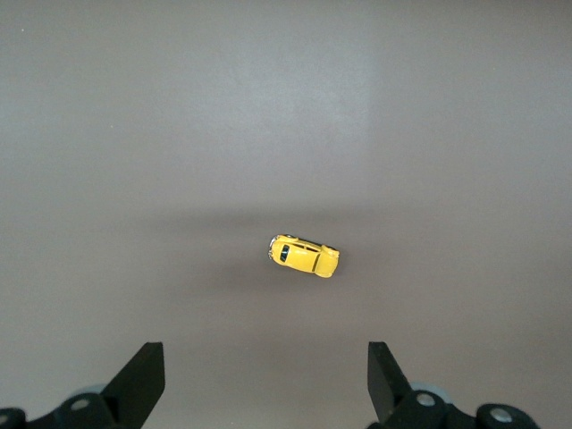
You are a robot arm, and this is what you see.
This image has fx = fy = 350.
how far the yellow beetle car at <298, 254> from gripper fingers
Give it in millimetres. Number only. 353
